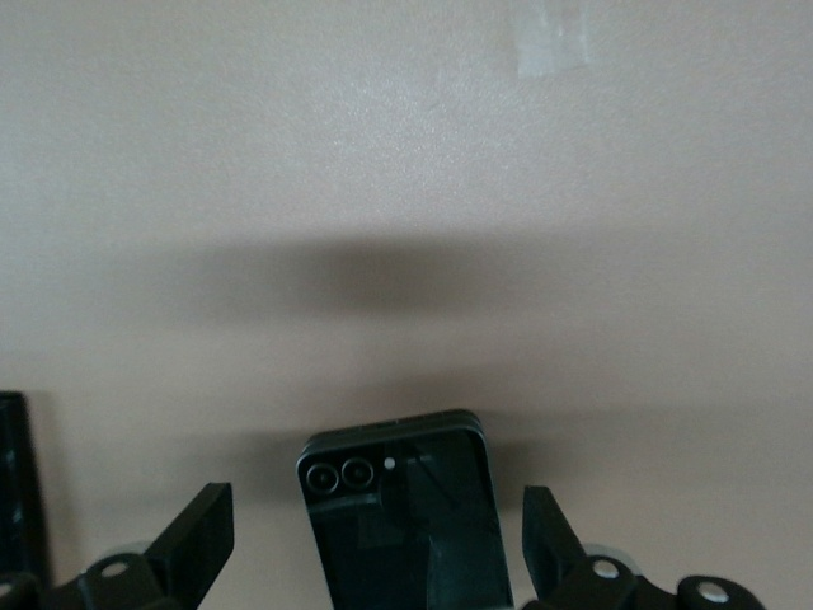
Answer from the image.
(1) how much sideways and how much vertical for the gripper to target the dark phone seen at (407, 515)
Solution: right by 0.9 cm / down by 1.5 cm
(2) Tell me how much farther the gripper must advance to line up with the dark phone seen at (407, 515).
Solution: 1.6 cm
